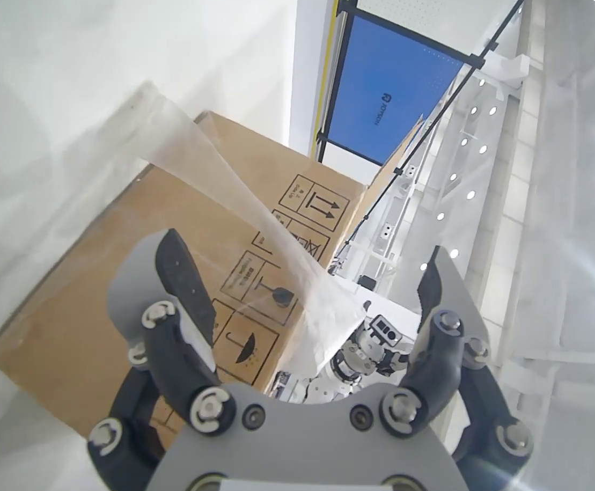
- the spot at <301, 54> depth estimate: 1726 millimeters
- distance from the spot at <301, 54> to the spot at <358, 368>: 2017 millimeters
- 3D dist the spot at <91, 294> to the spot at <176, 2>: 191 millimeters
